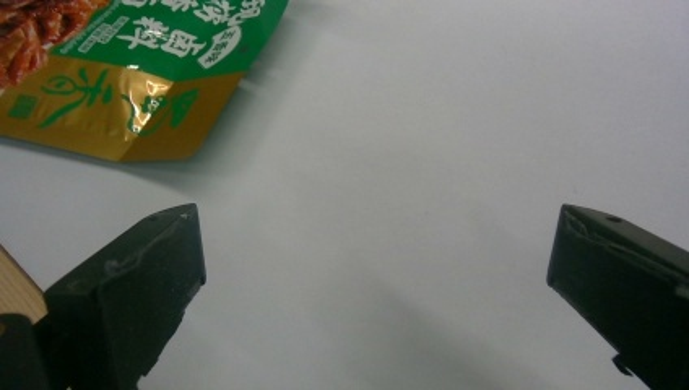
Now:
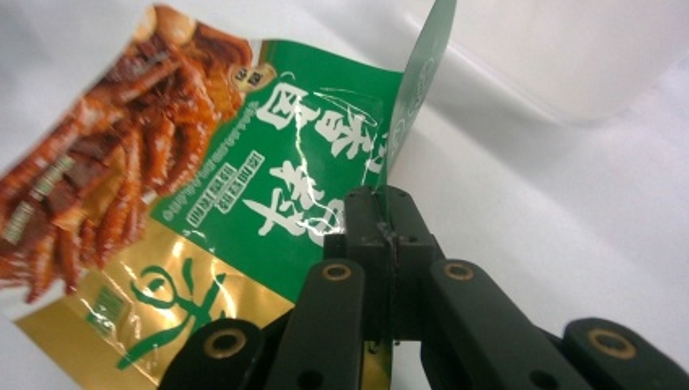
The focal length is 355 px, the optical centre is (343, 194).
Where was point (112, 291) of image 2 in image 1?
[27, 95]
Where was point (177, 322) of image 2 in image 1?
[79, 98]
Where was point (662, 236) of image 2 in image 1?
[365, 27]
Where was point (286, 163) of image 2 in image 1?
[143, 17]
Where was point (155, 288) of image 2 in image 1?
[59, 86]
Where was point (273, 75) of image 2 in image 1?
out of view
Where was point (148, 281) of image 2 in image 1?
[54, 84]
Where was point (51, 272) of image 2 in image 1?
out of view
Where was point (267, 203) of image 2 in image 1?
[132, 35]
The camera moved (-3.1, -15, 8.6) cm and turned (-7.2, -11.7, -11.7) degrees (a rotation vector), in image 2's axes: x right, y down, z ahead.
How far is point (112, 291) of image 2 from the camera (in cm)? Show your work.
In image 1: (27, 95)
Lens distortion: small
Without the rotation = (27, 95) rotated by (7.2, 11.7, 11.7) degrees = (153, 12)
Parallax in y = 12 - 291 = -279 px
Pixels from centre = 12 - 194 = -182 px
Depth = (focal length * move down - pixels from centre * move ahead) / parallax = (355 * (-15) - (-182) * 8.6) / (-279) = (-5325 - (-1565.2)) / (-279) = -3759.8 / (-279) = 13.5 cm
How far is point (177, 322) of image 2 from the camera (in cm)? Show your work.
In image 1: (79, 98)
Lens distortion: small
Without the rotation = (79, 98) rotated by (7.2, 11.7, 11.7) degrees = (195, 20)
Parallax in y = 20 - 322 = -302 px
Pixels from centre = 20 - 194 = -174 px
Depth = (focal length * move down - pixels from centre * move ahead) / parallax = (355 * (-15) - (-174) * 8.6) / (-302) = (-5325 - (-1496.4)) / (-302) = -3828.6 / (-302) = 12.7 cm
